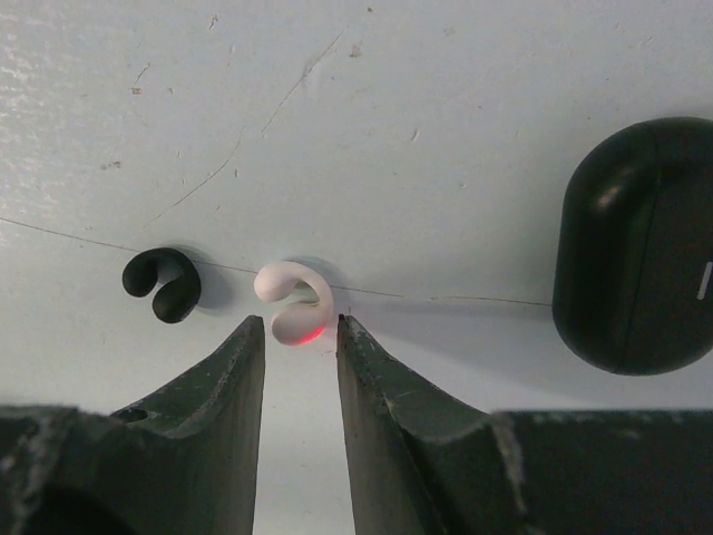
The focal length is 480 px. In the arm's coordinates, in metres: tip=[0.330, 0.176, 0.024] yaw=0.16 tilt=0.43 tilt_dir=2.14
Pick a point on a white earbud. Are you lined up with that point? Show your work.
White earbud: pixel (299, 322)
Going straight down, the gripper lands at: (304, 310)
Error right in the image: about -0.002 m
Error up in the image: about -0.005 m
Image right, in the arm's axes = (cos(yaw), sin(yaw)) = (cos(0.16), sin(0.16)) = (0.987, 0.159)
Image up, in the arm's axes = (-sin(yaw), cos(yaw)) = (-0.159, 0.987)
Move = error right * image right + error up * image up = -0.002 * (0.987, 0.159) + (-0.005) * (-0.159, 0.987) = (-0.001, -0.005) m
New position = tip + move = (0.330, 0.176) + (-0.001, -0.005) = (0.329, 0.171) m
Distance to move = sqrt((-0.001)^2 + (-0.005)^2) = 0.005 m
Lined up (within 0.02 m)? 0.005 < 0.02, so yes
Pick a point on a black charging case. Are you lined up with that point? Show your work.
Black charging case: pixel (666, 190)
Going straight down, the gripper lands at: (304, 310)
Error right in the image: about 0.081 m
Error up in the image: about 0.053 m
Image right, in the arm's axes = (cos(yaw), sin(yaw)) = (cos(0.16), sin(0.16)) = (0.987, 0.159)
Image up, in the arm's axes = (-sin(yaw), cos(yaw)) = (-0.159, 0.987)
Move = error right * image right + error up * image up = 0.081 * (0.987, 0.159) + 0.053 * (-0.159, 0.987) = (0.072, 0.065) m
New position = tip + move = (0.330, 0.176) + (0.072, 0.065) = (0.402, 0.241) m
Distance to move = sqrt(0.072^2 + 0.065^2) = 0.097 m
Lined up (within 0.02 m)? 0.097 >= 0.02, so no
